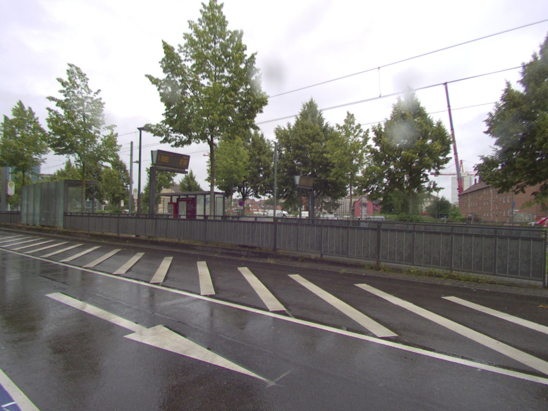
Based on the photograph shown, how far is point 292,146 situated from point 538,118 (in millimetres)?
19210

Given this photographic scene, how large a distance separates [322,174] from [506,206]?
61780mm

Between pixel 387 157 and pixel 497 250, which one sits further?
pixel 387 157

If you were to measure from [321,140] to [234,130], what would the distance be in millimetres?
22381

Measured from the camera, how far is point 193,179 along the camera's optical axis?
48.5 m

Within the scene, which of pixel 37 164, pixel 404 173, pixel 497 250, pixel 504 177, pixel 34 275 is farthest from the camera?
pixel 404 173

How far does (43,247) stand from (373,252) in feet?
43.4

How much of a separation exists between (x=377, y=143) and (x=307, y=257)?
23936 mm

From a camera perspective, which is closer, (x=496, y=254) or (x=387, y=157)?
(x=496, y=254)

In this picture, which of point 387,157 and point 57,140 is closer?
point 57,140

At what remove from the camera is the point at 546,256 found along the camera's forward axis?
605 cm

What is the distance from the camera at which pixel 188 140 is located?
12.3 metres

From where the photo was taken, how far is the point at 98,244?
46.3ft

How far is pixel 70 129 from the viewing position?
16683 mm

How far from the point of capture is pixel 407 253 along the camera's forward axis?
24.3 feet

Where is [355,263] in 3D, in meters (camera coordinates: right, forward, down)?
(1.88, 8.03, 1.29)

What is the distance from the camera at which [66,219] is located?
1787 centimetres

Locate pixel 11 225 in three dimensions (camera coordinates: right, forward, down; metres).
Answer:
(-19.03, 23.64, 1.40)

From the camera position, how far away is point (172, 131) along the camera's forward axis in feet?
40.9

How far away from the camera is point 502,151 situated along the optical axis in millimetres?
28628

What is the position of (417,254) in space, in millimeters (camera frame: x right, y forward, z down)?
(2940, 7278, 993)

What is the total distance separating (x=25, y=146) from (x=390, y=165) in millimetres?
28782

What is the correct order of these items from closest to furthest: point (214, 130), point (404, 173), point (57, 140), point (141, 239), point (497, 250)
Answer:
point (497, 250)
point (214, 130)
point (141, 239)
point (57, 140)
point (404, 173)
